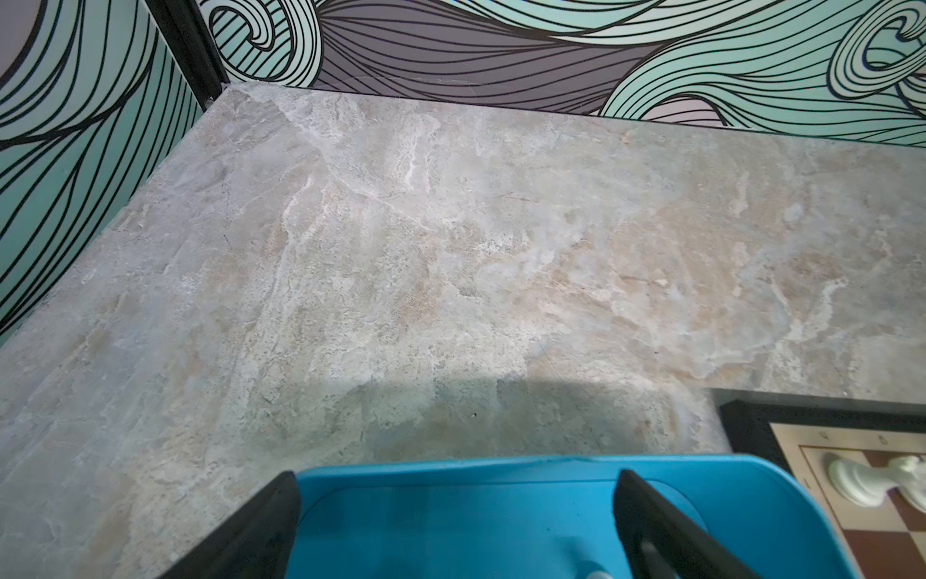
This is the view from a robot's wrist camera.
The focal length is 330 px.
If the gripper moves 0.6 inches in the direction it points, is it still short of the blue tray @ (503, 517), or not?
yes
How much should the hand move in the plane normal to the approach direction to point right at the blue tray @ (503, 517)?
2.2 centimeters to the right and 5.8 centimeters down
